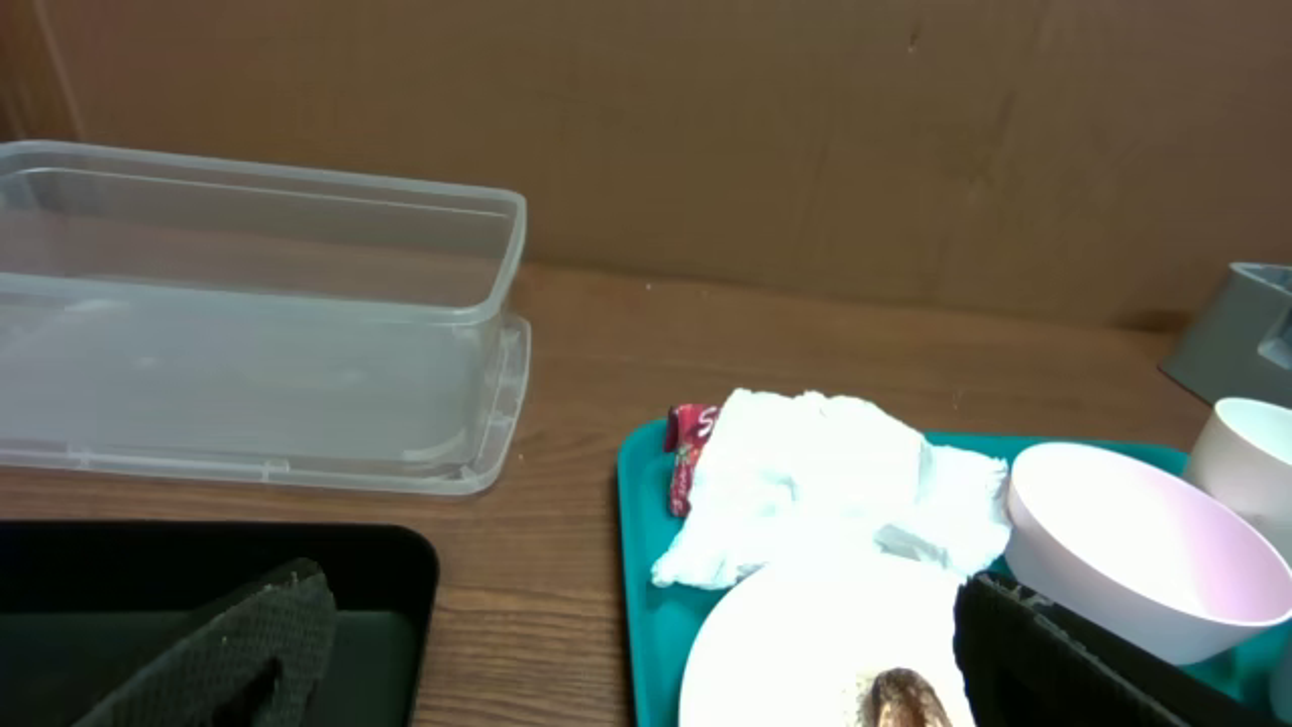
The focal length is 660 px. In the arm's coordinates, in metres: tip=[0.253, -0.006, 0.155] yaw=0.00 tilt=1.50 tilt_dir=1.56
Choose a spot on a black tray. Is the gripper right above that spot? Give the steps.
Black tray: pixel (105, 582)
Spot straight below the gripper: below the image
Error right in the image ~ -0.188 m
Error up in the image ~ 0.107 m
Image right, in the arm's axes = (cos(yaw), sin(yaw)) = (cos(0.00), sin(0.00)) = (1.000, 0.000)
Image up, in the arm's axes = (-sin(yaw), cos(yaw)) = (0.000, 1.000)
Move = error right * image right + error up * image up = -0.188 * (1.000, 0.000) + 0.107 * (0.000, 1.000) = (-0.188, 0.107) m
New position = tip + move = (0.253, -0.006) + (-0.188, 0.107) = (0.065, 0.101) m
Distance to move = sqrt((-0.188)**2 + 0.107**2) = 0.216 m
Lined up (within 0.02 m)? 0.216 >= 0.02, so no
